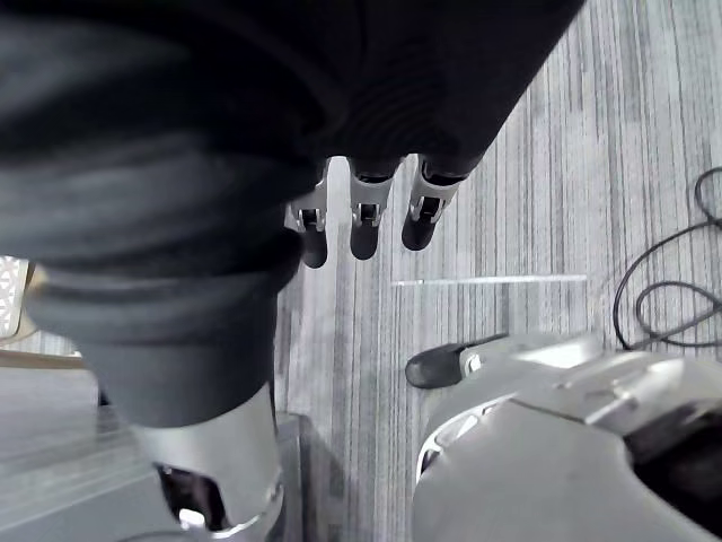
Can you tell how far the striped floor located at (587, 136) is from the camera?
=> Approximately 55.3 centimetres
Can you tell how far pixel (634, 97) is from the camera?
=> Approximately 53.2 centimetres
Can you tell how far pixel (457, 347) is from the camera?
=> Approximately 59.1 centimetres
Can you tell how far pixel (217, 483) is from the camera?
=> Approximately 6.8 centimetres
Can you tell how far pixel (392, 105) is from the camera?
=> Approximately 6.8 centimetres
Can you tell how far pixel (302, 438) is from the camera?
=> Approximately 66.8 centimetres
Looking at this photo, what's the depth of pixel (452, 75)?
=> Approximately 6.2 centimetres
